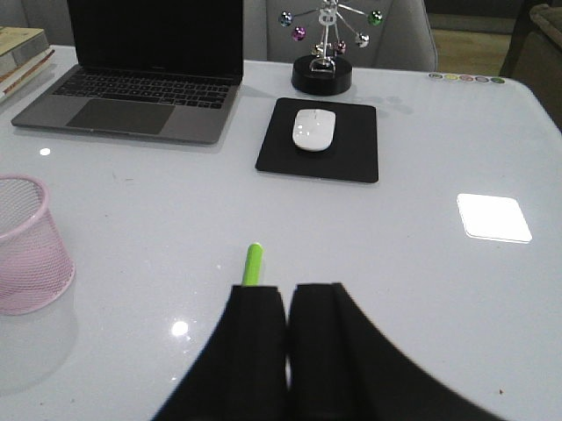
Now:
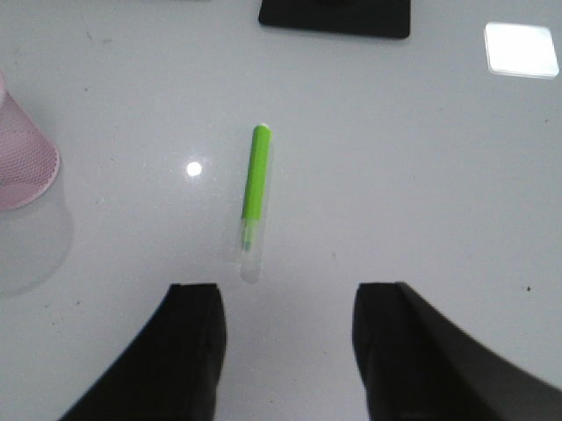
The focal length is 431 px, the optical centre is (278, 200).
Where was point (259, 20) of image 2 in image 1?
[256, 167]
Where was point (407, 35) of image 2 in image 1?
[376, 181]
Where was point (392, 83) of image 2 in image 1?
[365, 216]
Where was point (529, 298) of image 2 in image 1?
[503, 402]
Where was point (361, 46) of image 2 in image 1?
[339, 188]
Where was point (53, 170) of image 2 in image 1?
[67, 280]
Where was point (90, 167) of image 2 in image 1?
[100, 279]
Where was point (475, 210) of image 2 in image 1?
[445, 321]
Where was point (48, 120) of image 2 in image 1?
[70, 240]
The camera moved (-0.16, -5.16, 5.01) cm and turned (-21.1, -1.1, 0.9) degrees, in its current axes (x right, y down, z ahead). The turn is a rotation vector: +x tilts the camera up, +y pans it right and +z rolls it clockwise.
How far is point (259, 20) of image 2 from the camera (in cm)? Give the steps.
In image 1: (256, 167)
Lens distortion: small
Without the rotation = (256, 167) rotated by (21.1, 1.1, -0.9) degrees = (261, -5)
Disparity in y = -5 − 20 = -25 px
Pixels from centre = -5 − 200 = -205 px
Depth = (focal length × move down − pixels from centre × move ahead) ÷ disparity = (431 × (-5.16) − (-205) × 5.01) ÷ (-25) = (-2223.96 − (-1027.05)) ÷ (-25) = -1196.91 ÷ (-25) = 47.9 cm
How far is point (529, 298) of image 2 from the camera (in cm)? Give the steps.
In image 1: (503, 402)
Lens distortion: small
Without the rotation = (503, 402) rotated by (21.1, 1.1, -0.9) degrees = (494, 228)
Disparity in y = 228 − 298 = -70 px
Pixels from centre = 228 − 200 = 28 px
Depth = (focal length × move down − pixels from centre × move ahead) ÷ disparity = (431 × (-5.16) − 28 × 5.01) ÷ (-70) = (-2223.96 − 140.28) ÷ (-70) = -2364.24 ÷ (-70) = 33.8 cm
